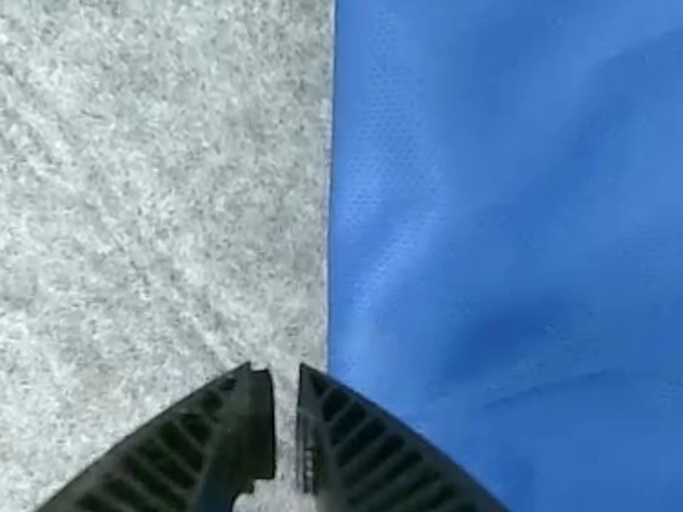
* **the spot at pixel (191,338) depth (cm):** 19.8
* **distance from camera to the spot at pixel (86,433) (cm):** 20.6
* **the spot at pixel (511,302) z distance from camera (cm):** 15.7
